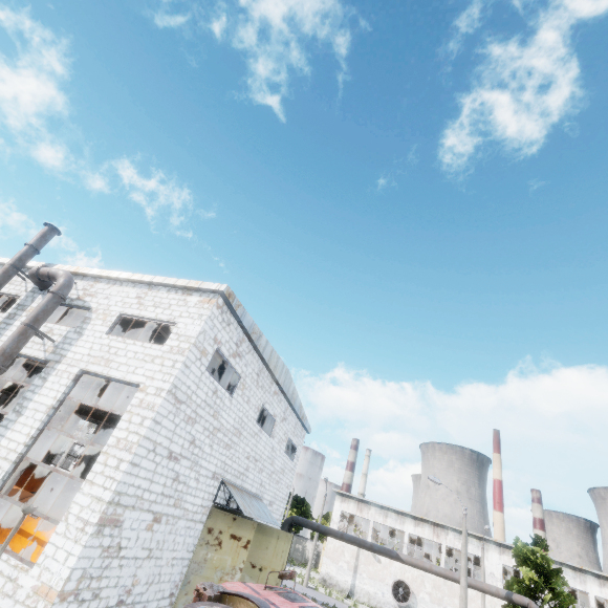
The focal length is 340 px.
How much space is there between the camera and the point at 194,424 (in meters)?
12.8

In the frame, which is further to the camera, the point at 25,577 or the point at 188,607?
the point at 25,577

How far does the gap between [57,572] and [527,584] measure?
28.7 metres

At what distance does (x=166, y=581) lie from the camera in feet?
40.6

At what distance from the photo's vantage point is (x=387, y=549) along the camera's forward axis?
81.3 ft

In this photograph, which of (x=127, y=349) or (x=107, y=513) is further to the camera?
(x=127, y=349)

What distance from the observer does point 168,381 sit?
11323 mm

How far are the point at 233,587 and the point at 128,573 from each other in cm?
425

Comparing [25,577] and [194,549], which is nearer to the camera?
[25,577]

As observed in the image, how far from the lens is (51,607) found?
820cm

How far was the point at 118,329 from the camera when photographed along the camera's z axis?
20.0 metres

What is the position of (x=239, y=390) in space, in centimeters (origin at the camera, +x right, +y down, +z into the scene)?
(-308, 411, 1590)

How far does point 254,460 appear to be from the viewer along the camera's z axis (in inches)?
729

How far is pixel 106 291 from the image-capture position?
48.1ft

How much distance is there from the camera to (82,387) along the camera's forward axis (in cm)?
1322

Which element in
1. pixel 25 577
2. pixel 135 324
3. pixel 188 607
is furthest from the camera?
pixel 135 324

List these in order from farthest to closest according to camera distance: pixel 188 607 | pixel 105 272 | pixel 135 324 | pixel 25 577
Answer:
pixel 135 324
pixel 105 272
pixel 25 577
pixel 188 607

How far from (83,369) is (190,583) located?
9535mm

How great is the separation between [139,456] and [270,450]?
11655mm

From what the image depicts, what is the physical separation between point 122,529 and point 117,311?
25.3 ft

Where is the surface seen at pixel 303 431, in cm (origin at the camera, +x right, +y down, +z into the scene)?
(-11, 1021, 2702)

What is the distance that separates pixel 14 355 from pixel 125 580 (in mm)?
8505

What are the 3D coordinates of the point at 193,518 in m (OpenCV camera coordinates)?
(-4.45, 8.58, 13.56)
